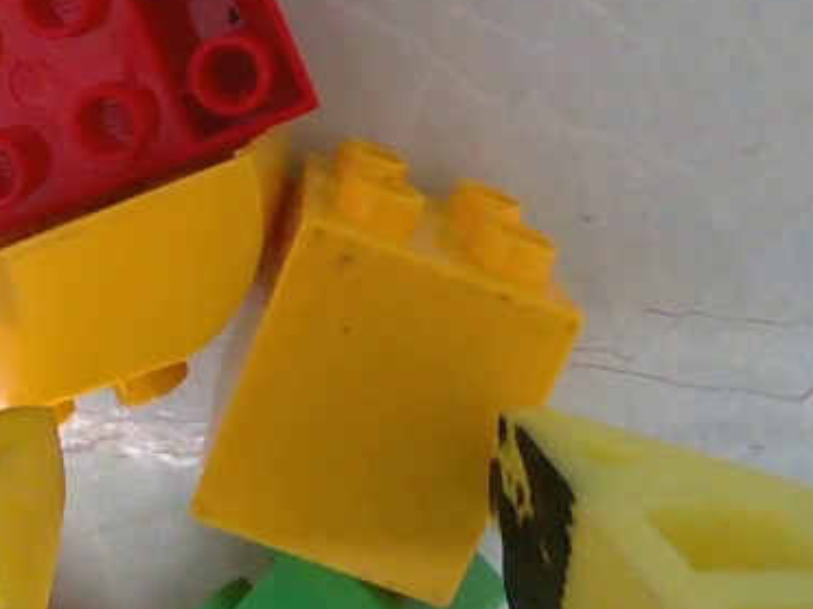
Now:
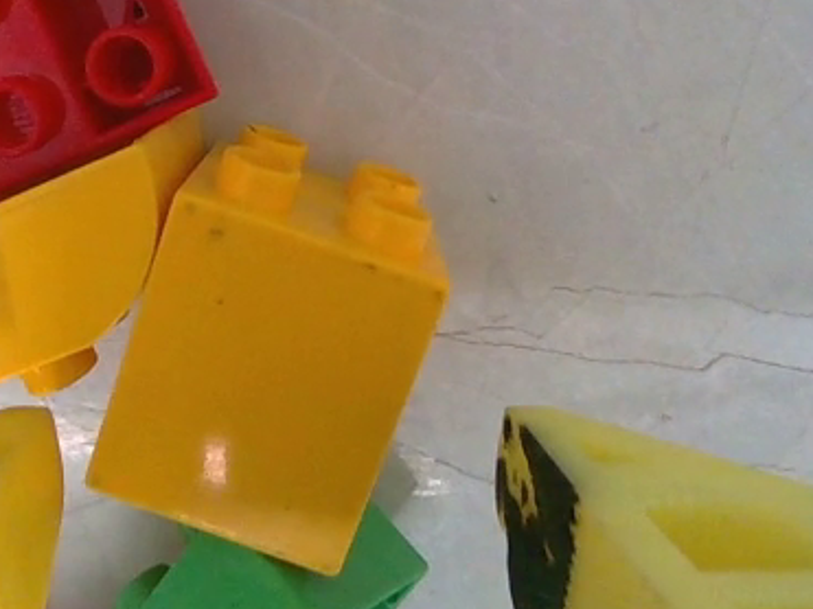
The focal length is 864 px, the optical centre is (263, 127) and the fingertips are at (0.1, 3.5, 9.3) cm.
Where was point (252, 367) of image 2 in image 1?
[367, 394]
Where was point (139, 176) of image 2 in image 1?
[246, 189]
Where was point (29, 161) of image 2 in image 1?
[125, 168]
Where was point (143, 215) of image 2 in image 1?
[248, 230]
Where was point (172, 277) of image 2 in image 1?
[297, 302]
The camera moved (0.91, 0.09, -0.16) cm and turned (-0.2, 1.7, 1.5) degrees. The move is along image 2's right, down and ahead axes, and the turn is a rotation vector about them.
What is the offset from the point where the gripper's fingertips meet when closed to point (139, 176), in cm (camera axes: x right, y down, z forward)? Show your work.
Match in image 1: (246, 189)
Lens distortion: small
With the camera's turn undone = (246, 189) rotated by (0.2, -1.7, -1.5) degrees = (222, 187)
Shift in x = 222 − 139 = 83 px
Pixels from centre = 222 − 263 = -41 px
Depth = (focal length × move right − pixels from centre × move ahead) / shift = (864 × 0.91 − (-41) × (-0.16)) / 83 = (786.24 − 6.56) / 83 = 779.68 / 83 = 9.4 cm
Right of the camera = (x − centre x) × depth / focal length = (139 − 263) × 9.4 / 864 = -1.3 cm
Down from the camera = (y − centre y) × depth / focal length = (176 − 127) × 9.4 / 864 = 0.5 cm
From the fingertips = (right, down, depth) − fingertips = (-1.3, 0.5, 9.4) − (0.1, 3.5, 9.3) = (-1.4, -3.0, 0.1) cm
Is that point where the fingertips would close? no
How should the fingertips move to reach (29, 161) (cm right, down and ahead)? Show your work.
Match in image 1: (125, 168)
Lens distortion: small
With the camera's turn undone = (125, 168) rotated by (0.2, -1.7, -1.5) degrees = (100, 169)
Shift in x = 100 − 29 = 71 px
Pixels from centre = 100 − 263 = -163 px
Depth = (focal length × move right − pixels from centre × move ahead) / shift = (864 × 0.91 − (-163) × (-0.16)) / 71 = (786.24 − 26.08) / 71 = 760.16 / 71 = 10.7 cm
Right of the camera = (x − centre x) × depth / focal length = (29 − 263) × 10.7 / 864 = -2.9 cm
Down from the camera = (y − centre y) × depth / focal length = (161 − 127) × 10.7 / 864 = 0.4 cm
From the fingertips = (right, down, depth) − fingertips = (-2.9, 0.4, 10.7) − (0.1, 3.5, 9.3) = (-3.0, -3.1, 1.4) cm
Is that point where the fingertips would close? no
